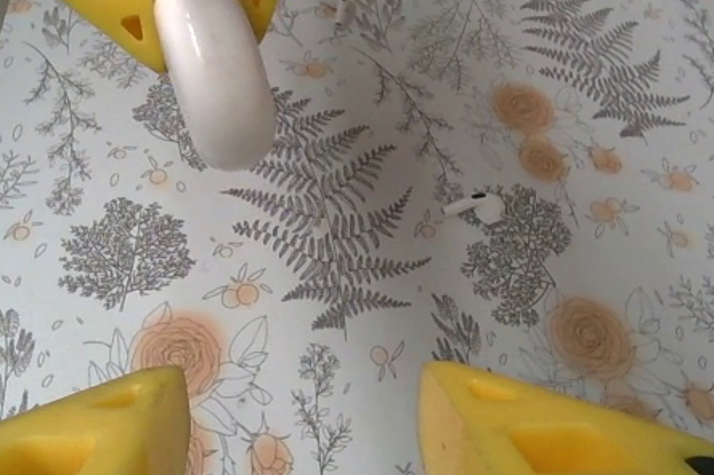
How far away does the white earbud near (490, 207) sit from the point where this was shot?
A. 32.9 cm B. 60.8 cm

A. 32.9 cm

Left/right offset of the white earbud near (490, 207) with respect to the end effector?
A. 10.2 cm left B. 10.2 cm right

B. 10.2 cm right

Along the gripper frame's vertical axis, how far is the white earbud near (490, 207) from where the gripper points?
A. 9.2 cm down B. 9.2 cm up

A. 9.2 cm down

